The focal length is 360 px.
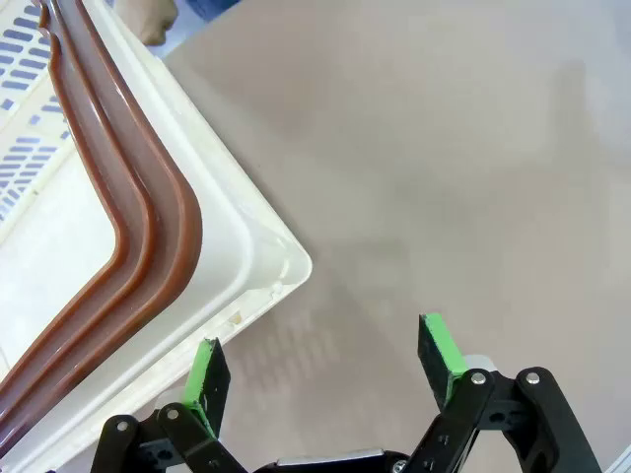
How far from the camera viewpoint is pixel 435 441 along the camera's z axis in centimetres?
7.4

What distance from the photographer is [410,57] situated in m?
0.271

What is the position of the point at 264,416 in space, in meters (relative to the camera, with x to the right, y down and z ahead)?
(-0.040, 0.137, 0.258)

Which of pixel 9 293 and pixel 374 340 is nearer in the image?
pixel 374 340

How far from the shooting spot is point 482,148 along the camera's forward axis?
0.843ft

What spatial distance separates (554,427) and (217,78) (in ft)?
1.091

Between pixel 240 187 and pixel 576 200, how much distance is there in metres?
0.277

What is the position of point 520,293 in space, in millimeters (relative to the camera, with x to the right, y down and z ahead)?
(157, 39, 244)

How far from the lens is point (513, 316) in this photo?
0.243 m

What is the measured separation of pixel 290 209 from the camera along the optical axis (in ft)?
0.888

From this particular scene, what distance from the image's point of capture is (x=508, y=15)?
26.4cm

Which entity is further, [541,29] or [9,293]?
[9,293]

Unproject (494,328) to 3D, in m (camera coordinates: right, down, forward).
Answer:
(0.136, 0.066, 0.244)

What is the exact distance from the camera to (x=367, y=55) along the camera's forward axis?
0.905 ft

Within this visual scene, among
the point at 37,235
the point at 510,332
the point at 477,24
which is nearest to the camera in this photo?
the point at 510,332

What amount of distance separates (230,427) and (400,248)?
0.647 feet

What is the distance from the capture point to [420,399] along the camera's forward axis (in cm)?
24.5

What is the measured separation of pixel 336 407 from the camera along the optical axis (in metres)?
0.252

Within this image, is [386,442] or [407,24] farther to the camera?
[407,24]

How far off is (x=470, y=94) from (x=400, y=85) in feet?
0.197

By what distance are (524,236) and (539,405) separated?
0.201 meters

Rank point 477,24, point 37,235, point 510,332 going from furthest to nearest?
point 37,235, point 477,24, point 510,332

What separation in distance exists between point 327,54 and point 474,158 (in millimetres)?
151
